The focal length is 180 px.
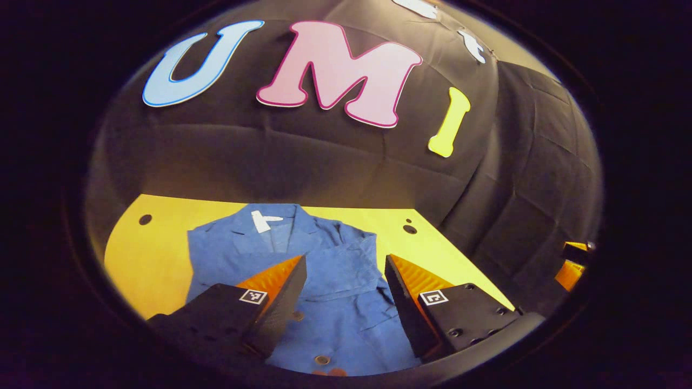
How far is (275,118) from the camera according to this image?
0.315 m

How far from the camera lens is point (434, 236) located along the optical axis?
473 mm

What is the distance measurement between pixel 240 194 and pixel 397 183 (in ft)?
1.535

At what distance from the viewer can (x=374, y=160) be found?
17.71 inches

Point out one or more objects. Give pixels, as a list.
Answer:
- blue button-front garment [335, 302]
- yellow table [151, 254]

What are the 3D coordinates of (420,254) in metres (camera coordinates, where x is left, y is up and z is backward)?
(-0.191, -0.158, -0.387)

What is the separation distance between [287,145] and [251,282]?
1.173ft

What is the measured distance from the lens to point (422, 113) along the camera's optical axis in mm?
387

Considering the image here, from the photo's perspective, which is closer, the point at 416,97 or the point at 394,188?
the point at 416,97

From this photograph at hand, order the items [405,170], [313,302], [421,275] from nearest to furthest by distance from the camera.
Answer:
1. [421,275]
2. [313,302]
3. [405,170]

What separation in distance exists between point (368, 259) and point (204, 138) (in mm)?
482

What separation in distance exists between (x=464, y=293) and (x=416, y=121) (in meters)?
0.471

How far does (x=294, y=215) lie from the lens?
44.9 centimetres

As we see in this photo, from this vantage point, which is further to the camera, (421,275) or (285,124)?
(285,124)

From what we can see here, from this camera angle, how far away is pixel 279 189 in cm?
44.5

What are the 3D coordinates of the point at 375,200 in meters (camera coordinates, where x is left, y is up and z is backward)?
(-0.097, -0.004, -0.547)

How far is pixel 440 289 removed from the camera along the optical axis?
0.225 ft

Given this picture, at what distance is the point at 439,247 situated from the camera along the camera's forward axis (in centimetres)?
42.9
